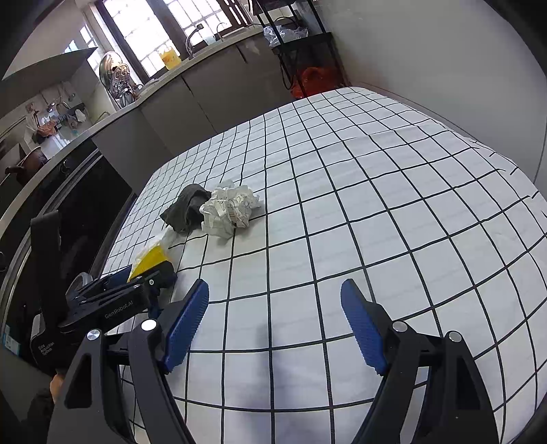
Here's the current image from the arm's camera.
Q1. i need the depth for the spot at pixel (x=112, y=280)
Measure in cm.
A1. 19.0 cm

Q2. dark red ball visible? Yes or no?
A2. no

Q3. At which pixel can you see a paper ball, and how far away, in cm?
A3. (x=231, y=207), 20.8 cm

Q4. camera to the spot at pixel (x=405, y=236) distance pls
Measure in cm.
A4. 14.5 cm

